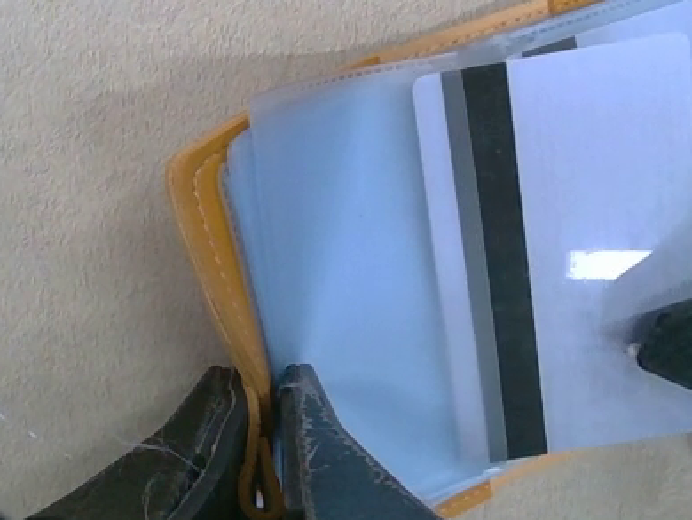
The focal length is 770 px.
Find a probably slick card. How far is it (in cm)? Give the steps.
Position in the image: (556, 128)
Opposite edges: (548, 48), (598, 444)
Size in the image = √((598 − 548)² + (444 − 48)²) = 399 px
Actual size ≈ 8.6 cm
Depth = focal length × actual size / size in the image = 770 × 8.6 / 399 = 16.6 cm
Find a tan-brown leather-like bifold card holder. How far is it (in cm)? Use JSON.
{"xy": [196, 167], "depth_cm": 14.0}
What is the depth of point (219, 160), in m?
0.141
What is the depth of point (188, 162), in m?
0.140
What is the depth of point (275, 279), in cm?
14.3
